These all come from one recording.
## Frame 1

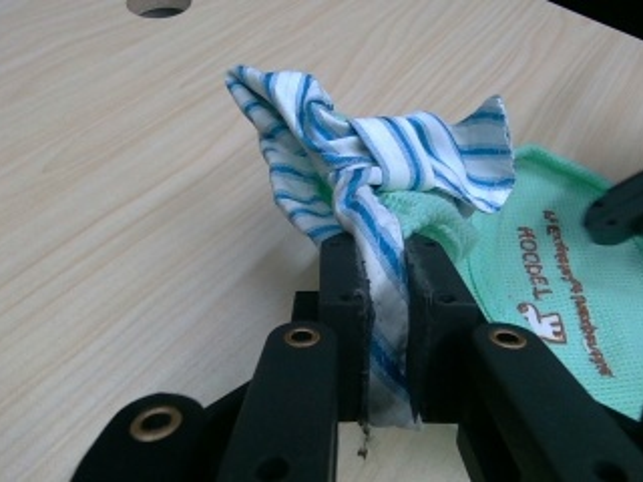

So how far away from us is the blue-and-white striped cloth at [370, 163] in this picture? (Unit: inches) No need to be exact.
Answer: 4 inches
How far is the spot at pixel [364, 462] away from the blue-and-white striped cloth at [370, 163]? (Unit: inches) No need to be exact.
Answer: 5 inches
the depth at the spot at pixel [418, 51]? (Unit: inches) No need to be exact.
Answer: 13 inches
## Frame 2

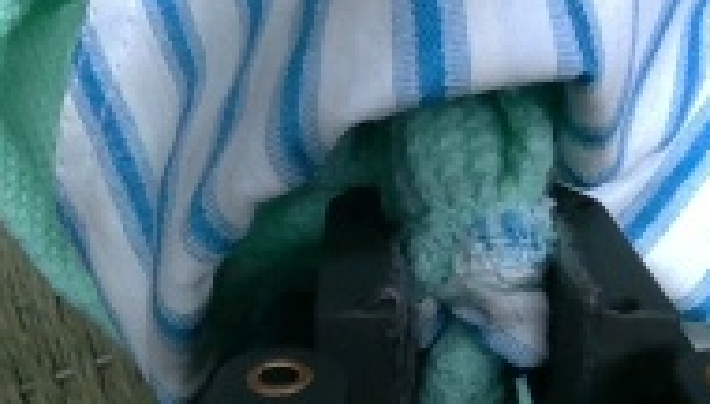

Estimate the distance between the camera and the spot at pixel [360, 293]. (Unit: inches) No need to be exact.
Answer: 3 inches
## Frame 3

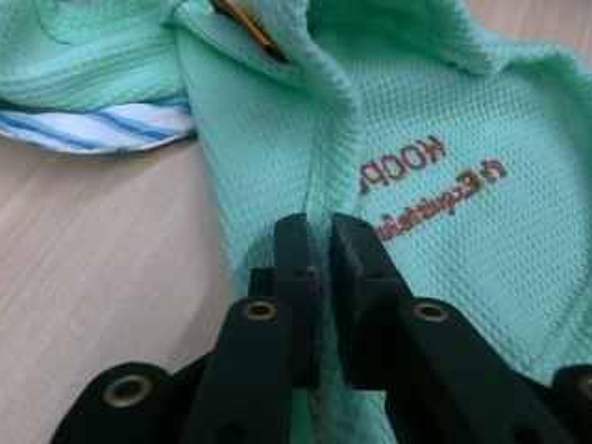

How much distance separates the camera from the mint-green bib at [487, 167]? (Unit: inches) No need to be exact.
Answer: 5 inches
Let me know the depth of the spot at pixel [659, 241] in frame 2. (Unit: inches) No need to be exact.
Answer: 4 inches
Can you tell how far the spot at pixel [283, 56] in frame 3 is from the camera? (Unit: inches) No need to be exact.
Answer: 5 inches
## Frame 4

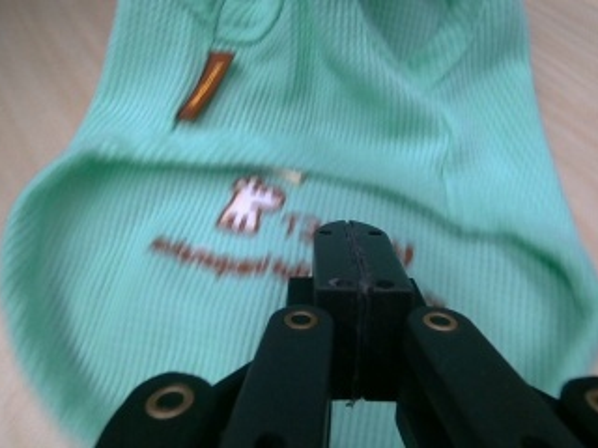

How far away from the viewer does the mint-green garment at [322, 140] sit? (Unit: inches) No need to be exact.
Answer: 5 inches
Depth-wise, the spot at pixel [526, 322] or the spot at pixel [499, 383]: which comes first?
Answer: The spot at pixel [499, 383]
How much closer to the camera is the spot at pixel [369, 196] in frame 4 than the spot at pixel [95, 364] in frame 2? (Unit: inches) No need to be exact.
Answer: 4 inches
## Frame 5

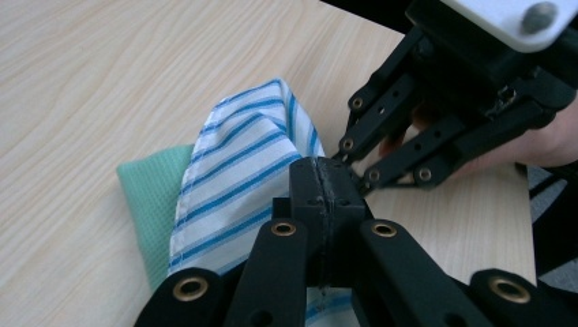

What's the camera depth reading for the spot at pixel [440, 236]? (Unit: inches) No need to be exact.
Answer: 8 inches
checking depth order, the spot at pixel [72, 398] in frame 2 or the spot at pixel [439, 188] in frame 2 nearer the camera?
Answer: The spot at pixel [439, 188] in frame 2
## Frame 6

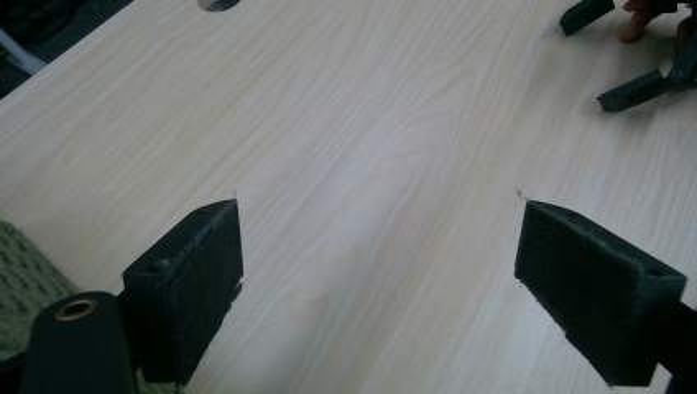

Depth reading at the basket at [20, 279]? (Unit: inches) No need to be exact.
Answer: 8 inches
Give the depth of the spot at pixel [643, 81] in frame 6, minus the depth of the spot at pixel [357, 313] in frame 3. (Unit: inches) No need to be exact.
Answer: 7 inches
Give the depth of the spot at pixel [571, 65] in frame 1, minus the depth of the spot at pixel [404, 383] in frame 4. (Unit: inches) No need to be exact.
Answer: 11 inches
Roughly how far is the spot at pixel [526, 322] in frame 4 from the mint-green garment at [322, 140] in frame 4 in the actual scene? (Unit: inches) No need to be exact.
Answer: 3 inches
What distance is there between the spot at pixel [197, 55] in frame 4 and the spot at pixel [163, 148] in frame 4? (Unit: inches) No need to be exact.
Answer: 2 inches
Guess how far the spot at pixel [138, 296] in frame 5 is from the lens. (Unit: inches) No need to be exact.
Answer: 6 inches
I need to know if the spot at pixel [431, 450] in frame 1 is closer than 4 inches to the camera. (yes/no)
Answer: No
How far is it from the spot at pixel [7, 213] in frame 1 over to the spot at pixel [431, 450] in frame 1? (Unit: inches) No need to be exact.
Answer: 9 inches
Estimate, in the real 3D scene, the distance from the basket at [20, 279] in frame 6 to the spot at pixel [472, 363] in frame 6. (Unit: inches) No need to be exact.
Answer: 11 inches
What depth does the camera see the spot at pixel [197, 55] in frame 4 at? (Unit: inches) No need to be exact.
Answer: 6 inches
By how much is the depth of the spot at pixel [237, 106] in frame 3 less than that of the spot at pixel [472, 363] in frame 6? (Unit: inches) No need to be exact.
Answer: 4 inches
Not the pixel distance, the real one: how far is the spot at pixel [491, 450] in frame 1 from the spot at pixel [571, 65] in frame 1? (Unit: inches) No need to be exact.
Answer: 15 inches
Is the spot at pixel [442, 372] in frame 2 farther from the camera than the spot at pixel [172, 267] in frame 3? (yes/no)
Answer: No
